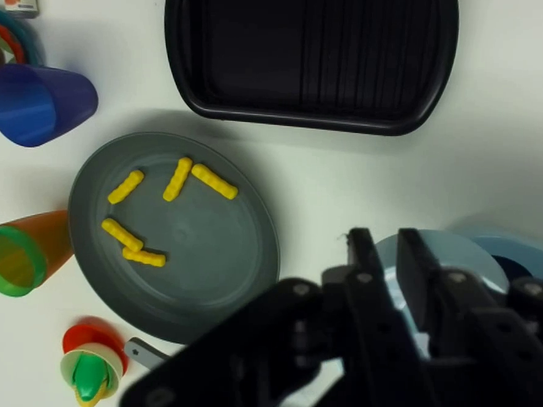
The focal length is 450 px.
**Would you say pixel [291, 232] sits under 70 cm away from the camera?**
Yes

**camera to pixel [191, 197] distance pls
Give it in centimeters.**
Roughly 50.6 cm from the viewpoint.

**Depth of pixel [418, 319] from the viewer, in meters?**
Roughly 0.140 m.

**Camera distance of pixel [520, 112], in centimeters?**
Depth: 38.1 cm.

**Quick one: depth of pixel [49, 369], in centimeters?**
Approximately 68.1 cm.

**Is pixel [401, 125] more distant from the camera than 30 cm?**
Yes

